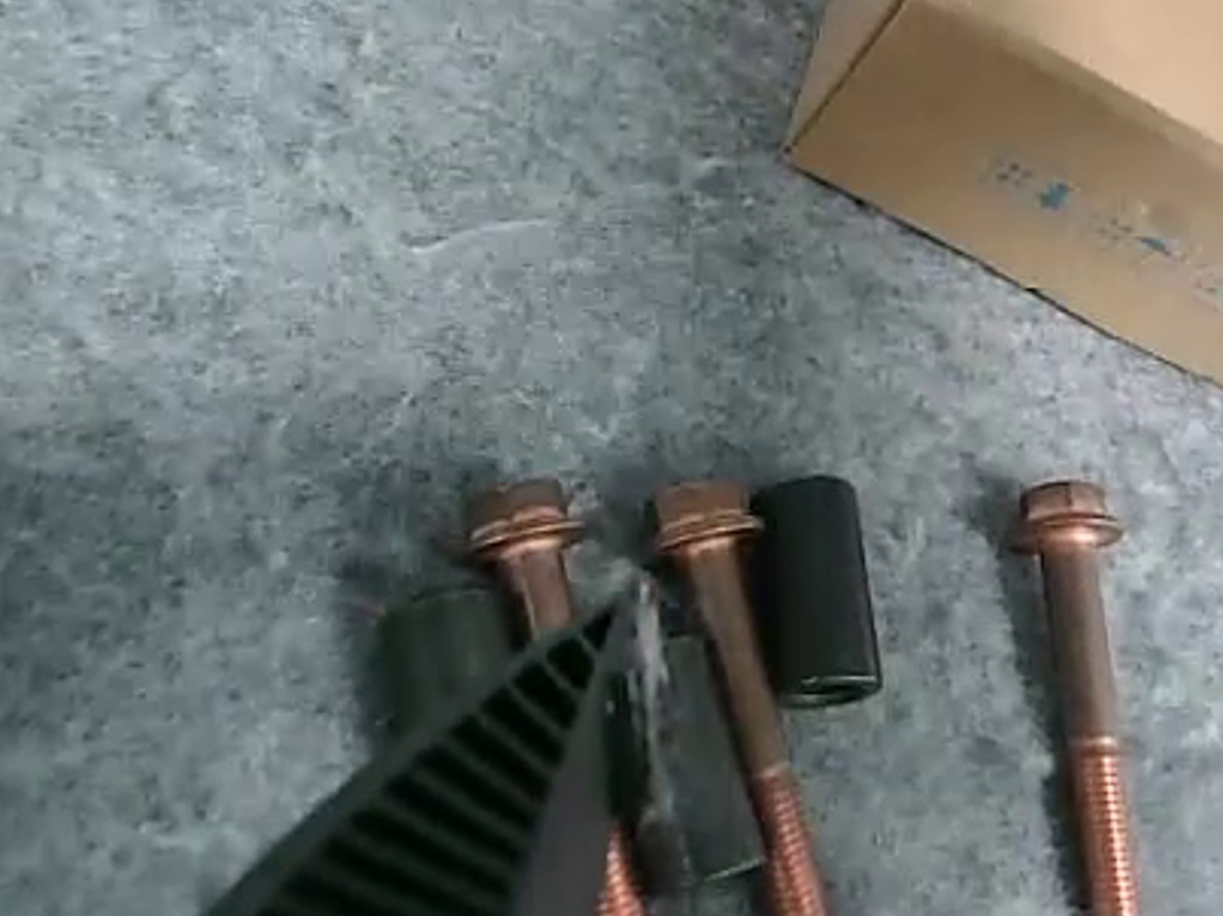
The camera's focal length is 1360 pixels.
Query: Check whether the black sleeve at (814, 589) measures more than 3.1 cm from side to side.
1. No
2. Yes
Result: 1.
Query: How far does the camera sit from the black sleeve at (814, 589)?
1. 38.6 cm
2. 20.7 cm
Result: 2.
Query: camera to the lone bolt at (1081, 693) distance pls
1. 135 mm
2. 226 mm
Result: 2.
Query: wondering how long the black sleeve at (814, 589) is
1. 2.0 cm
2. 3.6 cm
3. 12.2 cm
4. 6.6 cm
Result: 2.
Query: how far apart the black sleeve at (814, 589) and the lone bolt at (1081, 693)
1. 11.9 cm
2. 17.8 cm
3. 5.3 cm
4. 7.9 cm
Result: 3.
